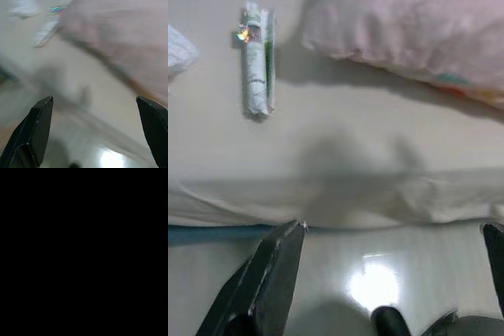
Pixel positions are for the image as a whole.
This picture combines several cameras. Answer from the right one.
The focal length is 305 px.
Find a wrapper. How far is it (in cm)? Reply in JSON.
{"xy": [256, 61], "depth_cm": 33.6}
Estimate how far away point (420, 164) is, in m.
0.363
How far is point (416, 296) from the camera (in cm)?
76.2
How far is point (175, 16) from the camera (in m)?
0.333
